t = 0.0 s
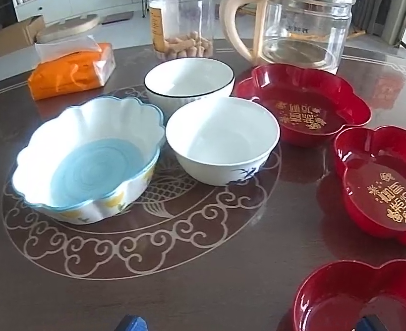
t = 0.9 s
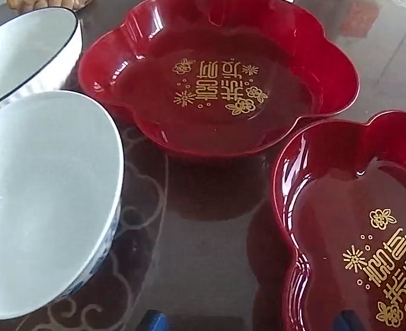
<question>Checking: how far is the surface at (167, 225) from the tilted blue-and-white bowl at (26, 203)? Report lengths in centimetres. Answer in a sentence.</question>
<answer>As the crow flies, the surface at (167, 225) to the tilted blue-and-white bowl at (26, 203) is 8.3 cm.</answer>
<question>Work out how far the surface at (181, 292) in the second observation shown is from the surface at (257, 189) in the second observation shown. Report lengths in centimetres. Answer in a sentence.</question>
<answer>The surface at (181, 292) in the second observation shown and the surface at (257, 189) in the second observation shown sit about 7.3 cm from each other.</answer>
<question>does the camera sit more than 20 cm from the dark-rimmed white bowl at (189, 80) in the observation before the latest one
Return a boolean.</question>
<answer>true</answer>
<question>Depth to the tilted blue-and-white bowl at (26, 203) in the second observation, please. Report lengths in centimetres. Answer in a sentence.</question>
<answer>The tilted blue-and-white bowl at (26, 203) in the second observation lies at roughly 15.1 cm from the camera.</answer>
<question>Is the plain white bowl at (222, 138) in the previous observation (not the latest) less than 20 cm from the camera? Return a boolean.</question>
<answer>false</answer>
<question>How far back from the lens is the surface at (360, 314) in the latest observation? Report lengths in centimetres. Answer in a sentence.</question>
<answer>The camera's distance to the surface at (360, 314) in the latest observation comes out to 13.0 cm.</answer>
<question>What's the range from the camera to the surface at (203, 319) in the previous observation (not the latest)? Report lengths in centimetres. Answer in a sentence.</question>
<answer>The camera is separated from the surface at (203, 319) in the previous observation (not the latest) by 22.1 cm.</answer>
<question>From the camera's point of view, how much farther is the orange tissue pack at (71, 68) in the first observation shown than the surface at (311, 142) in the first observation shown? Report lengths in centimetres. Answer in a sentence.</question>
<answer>The depth gap between the surface at (311, 142) in the first observation shown and the farther orange tissue pack at (71, 68) in the first observation shown is 13.5 cm.</answer>
